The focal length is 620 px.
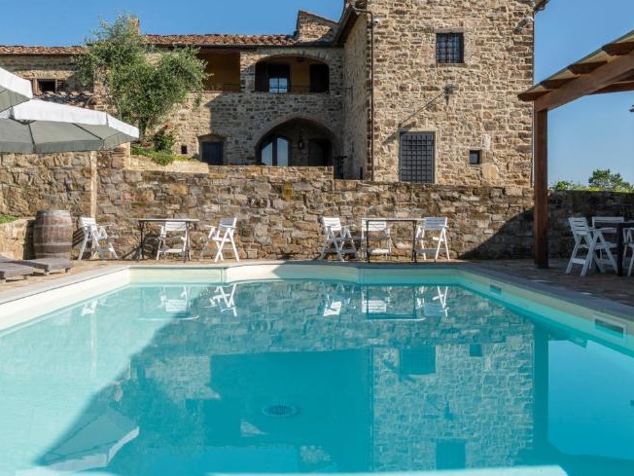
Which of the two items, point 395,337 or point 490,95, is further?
point 490,95

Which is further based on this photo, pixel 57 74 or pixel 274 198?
pixel 57 74

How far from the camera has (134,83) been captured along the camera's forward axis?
17700 mm

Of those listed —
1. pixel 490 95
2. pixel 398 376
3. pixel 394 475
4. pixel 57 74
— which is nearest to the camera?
pixel 394 475

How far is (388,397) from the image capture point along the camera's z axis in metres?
3.76

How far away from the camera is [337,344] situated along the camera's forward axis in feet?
17.2

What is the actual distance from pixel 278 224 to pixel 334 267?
2.18 metres

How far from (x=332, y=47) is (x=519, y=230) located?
11.3 metres

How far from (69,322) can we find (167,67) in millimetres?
13636

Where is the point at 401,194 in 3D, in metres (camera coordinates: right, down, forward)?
(1.56, -0.82, 11.79)

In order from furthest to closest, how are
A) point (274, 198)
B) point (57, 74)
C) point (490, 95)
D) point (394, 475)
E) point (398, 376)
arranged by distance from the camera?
point (57, 74)
point (490, 95)
point (274, 198)
point (398, 376)
point (394, 475)

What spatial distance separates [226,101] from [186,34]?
293cm

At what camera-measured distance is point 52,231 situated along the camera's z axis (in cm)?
974

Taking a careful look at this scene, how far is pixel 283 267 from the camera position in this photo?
999 cm

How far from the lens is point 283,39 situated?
21.0m

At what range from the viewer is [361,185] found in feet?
38.3

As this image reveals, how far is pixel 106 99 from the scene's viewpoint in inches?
707

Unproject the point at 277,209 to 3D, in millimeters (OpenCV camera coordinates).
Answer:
(-743, -530, 11648)

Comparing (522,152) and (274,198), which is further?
(522,152)

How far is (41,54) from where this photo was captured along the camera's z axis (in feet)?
66.3

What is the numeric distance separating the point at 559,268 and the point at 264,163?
551 inches

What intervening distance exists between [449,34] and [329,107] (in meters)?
5.03

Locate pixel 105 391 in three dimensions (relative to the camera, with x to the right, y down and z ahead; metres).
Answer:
(-1.29, 0.94, 3.76)
